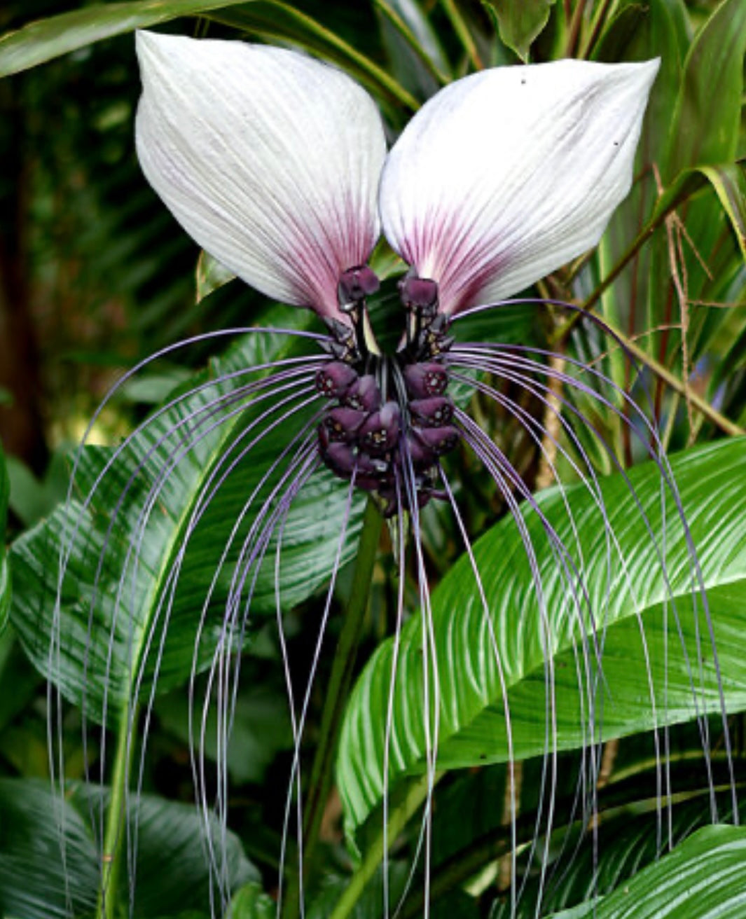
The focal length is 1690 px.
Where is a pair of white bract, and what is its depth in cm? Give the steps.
Position in the image: (342, 183)
Endpoints: (141, 153), (630, 179)
Span in pixels = sqrt((630 - 141)^2 + (179 - 153)^2) = 490 px
Actual span: about 18.6 cm
Distance = focal length * actual span / span in pixels = 1690 * 18.6 / 490 = 64.2 cm
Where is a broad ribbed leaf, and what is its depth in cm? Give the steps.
Position in the image: (160, 548)
Endpoints: (50, 674), (312, 374)
Span in pixels = sqrt((312 - 50)^2 + (674 - 374)^2) = 398 px
Actual span: about 19.8 cm
Distance = focal length * actual span / span in pixels = 1690 * 19.8 / 398 = 84.1 cm
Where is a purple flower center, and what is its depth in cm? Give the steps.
Position in the image: (388, 396)
Endpoints: (365, 265), (391, 514)
Span in pixels = sqrt((391 - 365)^2 + (514 - 265)^2) = 250 px
Actual span: about 9.6 cm
Distance = focal length * actual span / span in pixels = 1690 * 9.6 / 250 = 64.9 cm
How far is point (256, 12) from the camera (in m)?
0.76
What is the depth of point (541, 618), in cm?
73.1
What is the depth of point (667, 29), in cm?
78.6
